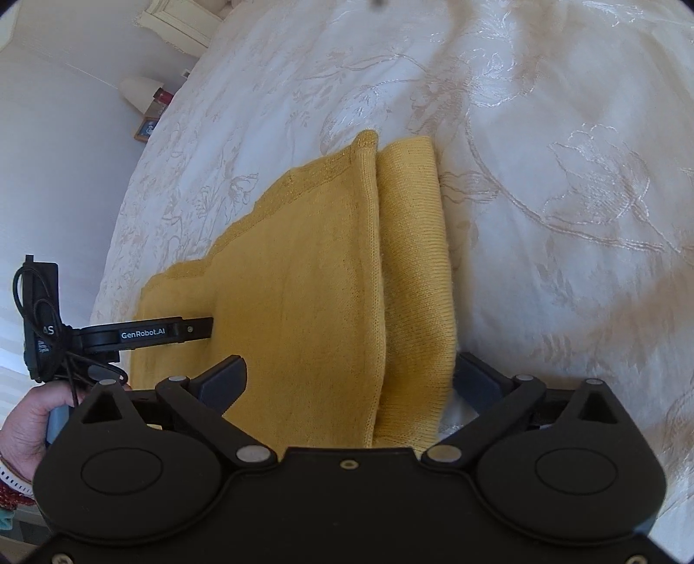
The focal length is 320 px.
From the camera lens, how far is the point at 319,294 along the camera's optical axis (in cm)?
13.9

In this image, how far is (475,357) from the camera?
10.3 centimetres

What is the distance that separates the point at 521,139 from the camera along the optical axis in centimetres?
10.1

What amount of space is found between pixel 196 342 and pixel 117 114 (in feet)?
5.916

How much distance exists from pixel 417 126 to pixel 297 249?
0.084 m

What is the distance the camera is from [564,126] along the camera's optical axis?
0.294 ft

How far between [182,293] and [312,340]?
18.6 cm

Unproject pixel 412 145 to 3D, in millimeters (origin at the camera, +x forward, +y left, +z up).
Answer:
(133, -27, 63)

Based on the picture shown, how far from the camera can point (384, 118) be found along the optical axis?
6.04 inches

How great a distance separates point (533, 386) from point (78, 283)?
160.4cm

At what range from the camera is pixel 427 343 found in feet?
0.350

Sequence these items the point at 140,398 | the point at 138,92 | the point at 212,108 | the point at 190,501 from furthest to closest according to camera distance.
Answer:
the point at 138,92, the point at 212,108, the point at 140,398, the point at 190,501

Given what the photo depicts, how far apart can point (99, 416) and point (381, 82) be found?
208 millimetres

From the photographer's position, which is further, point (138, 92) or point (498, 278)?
point (138, 92)

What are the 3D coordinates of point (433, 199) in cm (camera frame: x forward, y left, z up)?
(12.5, -3.3, 3.6)

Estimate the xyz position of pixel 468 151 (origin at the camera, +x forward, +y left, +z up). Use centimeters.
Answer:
(11.6, -4.7, 5.4)

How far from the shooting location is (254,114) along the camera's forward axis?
11.35 inches

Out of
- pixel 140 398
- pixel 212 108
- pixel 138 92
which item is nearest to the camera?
pixel 140 398

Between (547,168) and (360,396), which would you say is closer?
(547,168)

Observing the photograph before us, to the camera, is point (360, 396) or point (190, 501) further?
point (360, 396)

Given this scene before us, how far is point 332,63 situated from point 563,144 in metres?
0.203

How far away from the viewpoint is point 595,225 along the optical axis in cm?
7.8

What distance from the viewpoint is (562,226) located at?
0.279ft
